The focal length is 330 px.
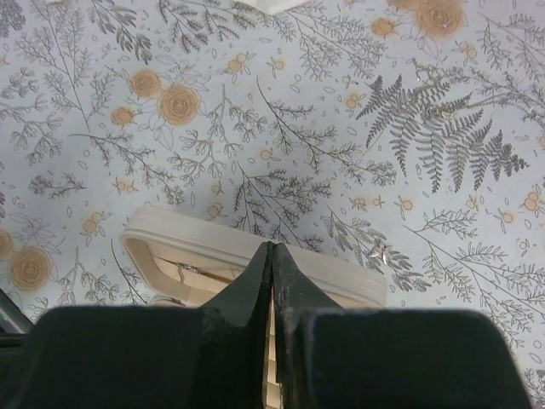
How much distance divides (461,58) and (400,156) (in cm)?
11.4

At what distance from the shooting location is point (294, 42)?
1.046 ft

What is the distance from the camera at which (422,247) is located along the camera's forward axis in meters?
0.29

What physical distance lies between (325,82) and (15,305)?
0.35 metres

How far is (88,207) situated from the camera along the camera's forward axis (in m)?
0.30

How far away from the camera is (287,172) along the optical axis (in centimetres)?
30.2

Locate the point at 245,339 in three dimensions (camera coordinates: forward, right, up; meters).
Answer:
(0.045, -0.004, -0.018)

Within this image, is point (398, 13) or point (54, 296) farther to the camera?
point (398, 13)

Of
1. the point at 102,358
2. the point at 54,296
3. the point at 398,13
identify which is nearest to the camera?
the point at 102,358

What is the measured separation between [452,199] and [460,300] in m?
0.09

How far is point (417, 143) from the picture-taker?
0.30 meters

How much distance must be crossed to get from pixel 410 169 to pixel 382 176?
26mm

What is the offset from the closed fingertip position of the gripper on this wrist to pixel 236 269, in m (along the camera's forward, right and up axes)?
(0.058, -0.024, -0.020)

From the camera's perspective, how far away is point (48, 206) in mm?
306

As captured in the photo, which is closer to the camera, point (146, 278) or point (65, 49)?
point (146, 278)

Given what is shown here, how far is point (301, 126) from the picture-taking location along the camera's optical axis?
30.8cm

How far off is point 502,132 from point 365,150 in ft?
0.41

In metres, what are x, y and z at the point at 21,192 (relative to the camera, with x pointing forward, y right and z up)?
(0.309, -0.238, 0.015)

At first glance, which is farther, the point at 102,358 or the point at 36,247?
the point at 36,247

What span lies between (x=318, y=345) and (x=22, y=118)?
0.39 m

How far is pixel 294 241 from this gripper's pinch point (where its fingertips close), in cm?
14.6

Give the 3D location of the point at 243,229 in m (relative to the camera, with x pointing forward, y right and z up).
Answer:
(0.297, -0.028, -0.019)

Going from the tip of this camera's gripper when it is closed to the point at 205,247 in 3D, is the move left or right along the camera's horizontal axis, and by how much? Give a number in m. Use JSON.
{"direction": "left", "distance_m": 0.036}

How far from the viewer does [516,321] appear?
27.9 cm

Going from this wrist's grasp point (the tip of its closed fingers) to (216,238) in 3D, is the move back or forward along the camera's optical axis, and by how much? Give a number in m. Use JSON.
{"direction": "forward", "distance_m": 0.032}

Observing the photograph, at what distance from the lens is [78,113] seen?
1.040ft

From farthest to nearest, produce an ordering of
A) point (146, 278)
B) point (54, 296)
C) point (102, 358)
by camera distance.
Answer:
1. point (54, 296)
2. point (146, 278)
3. point (102, 358)
